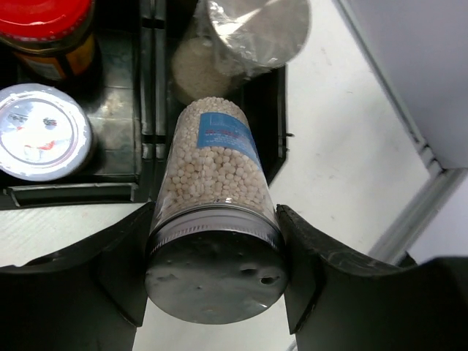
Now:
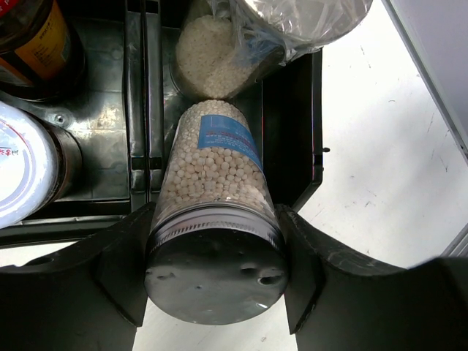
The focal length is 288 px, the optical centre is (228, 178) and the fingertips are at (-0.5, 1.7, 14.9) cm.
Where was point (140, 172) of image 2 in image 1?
[150, 146]
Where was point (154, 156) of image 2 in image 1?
[160, 134]
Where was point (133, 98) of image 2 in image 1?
[144, 90]
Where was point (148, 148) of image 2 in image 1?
[156, 128]
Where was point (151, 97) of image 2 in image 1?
[158, 90]
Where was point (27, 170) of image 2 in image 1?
[73, 138]
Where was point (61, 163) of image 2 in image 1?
[91, 138]
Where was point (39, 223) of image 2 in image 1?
[68, 187]
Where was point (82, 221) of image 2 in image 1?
[101, 187]
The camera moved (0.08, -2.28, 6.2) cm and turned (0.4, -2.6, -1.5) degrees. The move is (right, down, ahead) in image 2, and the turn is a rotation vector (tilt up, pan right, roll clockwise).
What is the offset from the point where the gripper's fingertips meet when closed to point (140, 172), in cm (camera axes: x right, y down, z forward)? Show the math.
Match in image 1: (150, 146)
Lens distortion: small
With the camera's turn undone = (150, 146) rotated by (-0.4, 2.6, 1.5) degrees = (165, 147)
Shift in x = 165 − 140 = 25 px
Pixels from centre = 165 − 228 = -63 px
Depth = (focal length × move right − pixels from centre × move ahead) ÷ shift = (288 × 0.08 − (-63) × 6.2) ÷ 25 = (23.04 − (-390.6)) ÷ 25 = 413.64 ÷ 25 = 16.5 cm
Right of the camera = (x − centre x) × depth ÷ focal length = (140 − 228) × 16.5 ÷ 288 = -5.0 cm
Down from the camera = (y − centre y) × depth ÷ focal length = (172 − 178) × 16.5 ÷ 288 = -0.3 cm
Offset = (right, down, depth) − fingertips = (-5.0, -0.3, 16.5) − (-0.5, 1.7, 14.9) = (-4.5, -2.0, 1.6) cm
Would closing now pinch that exact spot? no
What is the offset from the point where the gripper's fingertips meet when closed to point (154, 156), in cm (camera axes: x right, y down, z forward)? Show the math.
Match in image 1: (160, 134)
Lens distortion: small
With the camera's turn undone = (160, 134) rotated by (-0.4, 2.6, 1.5) degrees = (175, 135)
Shift in x = 175 − 154 = 21 px
Pixels from centre = 175 − 228 = -53 px
Depth = (focal length × move right − pixels from centre × move ahead) ÷ shift = (288 × 0.08 − (-53) × 6.2) ÷ 21 = (23.04 − (-328.6)) ÷ 21 = 351.64 ÷ 21 = 16.7 cm
Right of the camera = (x − centre x) × depth ÷ focal length = (154 − 228) × 16.7 ÷ 288 = -4.3 cm
Down from the camera = (y − centre y) × depth ÷ focal length = (156 − 178) × 16.7 ÷ 288 = -1.3 cm
Offset = (right, down, depth) − fingertips = (-4.3, -1.3, 16.7) − (-0.5, 1.7, 14.9) = (-3.8, -3.0, 1.8) cm
Would closing now pinch that exact spot? no
